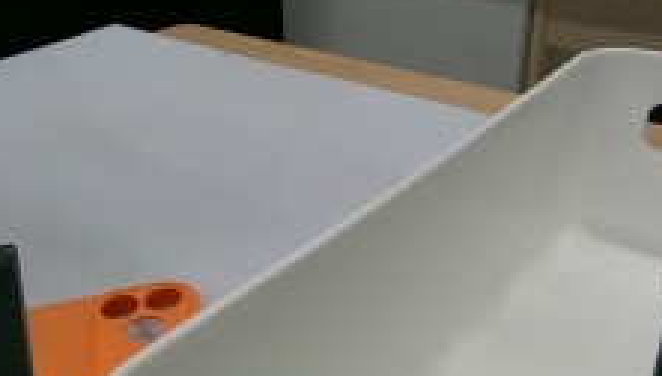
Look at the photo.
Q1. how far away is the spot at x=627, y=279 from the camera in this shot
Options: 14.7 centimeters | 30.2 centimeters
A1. 30.2 centimeters

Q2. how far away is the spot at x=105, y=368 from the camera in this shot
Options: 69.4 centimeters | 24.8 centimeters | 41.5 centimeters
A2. 24.8 centimeters

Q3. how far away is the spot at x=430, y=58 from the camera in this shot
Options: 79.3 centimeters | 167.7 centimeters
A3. 167.7 centimeters

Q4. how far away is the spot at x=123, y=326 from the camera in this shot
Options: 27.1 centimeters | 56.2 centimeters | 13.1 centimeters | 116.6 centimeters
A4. 27.1 centimeters

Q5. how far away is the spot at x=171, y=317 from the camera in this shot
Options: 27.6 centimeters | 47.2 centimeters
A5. 27.6 centimeters

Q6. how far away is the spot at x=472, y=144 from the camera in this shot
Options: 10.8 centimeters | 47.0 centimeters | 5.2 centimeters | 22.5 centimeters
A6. 22.5 centimeters

